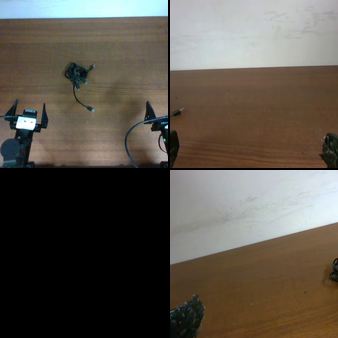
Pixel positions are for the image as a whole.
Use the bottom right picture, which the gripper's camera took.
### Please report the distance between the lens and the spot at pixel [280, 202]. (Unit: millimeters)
It's about 565 mm away.

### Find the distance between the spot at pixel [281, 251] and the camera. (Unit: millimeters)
I'd say 516 mm.

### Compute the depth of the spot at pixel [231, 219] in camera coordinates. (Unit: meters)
It's 0.609 m away.

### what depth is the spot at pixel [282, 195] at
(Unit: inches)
It's roughly 21.7 in from the lens.

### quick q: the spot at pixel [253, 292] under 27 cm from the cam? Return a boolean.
False

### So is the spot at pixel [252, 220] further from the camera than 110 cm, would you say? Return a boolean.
False

